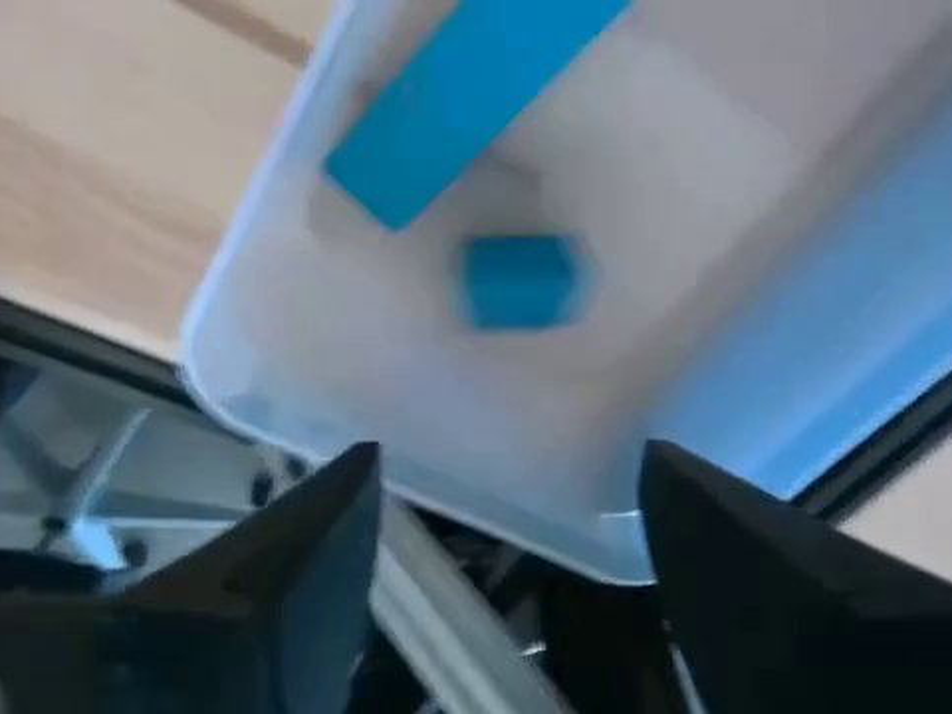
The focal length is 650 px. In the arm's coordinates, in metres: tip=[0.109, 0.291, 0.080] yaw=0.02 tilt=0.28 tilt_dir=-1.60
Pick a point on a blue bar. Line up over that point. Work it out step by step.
Blue bar: at (473, 100)
Where the gripper would land: (495, 290)
Error right in the image ≈ -0.006 m
Error up in the image ≈ 0.046 m
Image right, in the arm's axes = (cos(yaw), sin(yaw)) = (cos(0.02), sin(0.02)) = (1.000, 0.020)
Image up, in the arm's axes = (-sin(yaw), cos(yaw)) = (-0.020, 1.000)
Move = error right × image right + error up × image up = -0.006 × (1.000, 0.020) + 0.046 × (-0.020, 1.000) = (-0.007, 0.046) m
Goal = tip + move = (0.109, 0.291) + (-0.007, 0.046) = (0.102, 0.337) m
Length of the move = √((-0.007)² + 0.046²) = 0.047 m
Lined up already (within 0.02 m)? 0.047 ≥ 0.02, so no
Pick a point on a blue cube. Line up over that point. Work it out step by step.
Blue cube: at (518, 278)
Where the gripper would land: (495, 290)
Error right in the image ≈ 0.005 m
Error up in the image ≈ 0.003 m
Image right, in the arm's axes = (cos(yaw), sin(yaw)) = (cos(0.02), sin(0.02)) = (1.000, 0.020)
Image up, in the arm's axes = (-sin(yaw), cos(yaw)) = (-0.020, 1.000)
Move = error right × image right + error up × image up = 0.005 × (1.000, 0.020) + 0.003 × (-0.020, 1.000) = (0.005, 0.003) m
Goal = tip + move = (0.109, 0.291) + (0.005, 0.003) = (0.114, 0.294) m
Length of the move = √(0.005² + 0.003²) = 0.006 m
Lined up already (within 0.02 m)? 0.006 < 0.02, so yes
